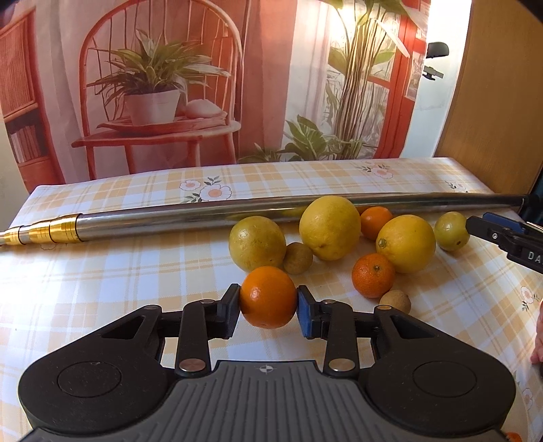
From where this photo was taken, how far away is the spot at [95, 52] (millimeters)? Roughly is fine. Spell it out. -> three hundred seventy-seven millimetres
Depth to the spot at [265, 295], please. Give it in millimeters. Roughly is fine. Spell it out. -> one hundred thirty millimetres
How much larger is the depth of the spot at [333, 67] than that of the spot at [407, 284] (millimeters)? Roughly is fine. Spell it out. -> three hundred three millimetres
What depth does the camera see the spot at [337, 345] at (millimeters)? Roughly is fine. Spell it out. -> seventy millimetres
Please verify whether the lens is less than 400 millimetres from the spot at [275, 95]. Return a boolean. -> false
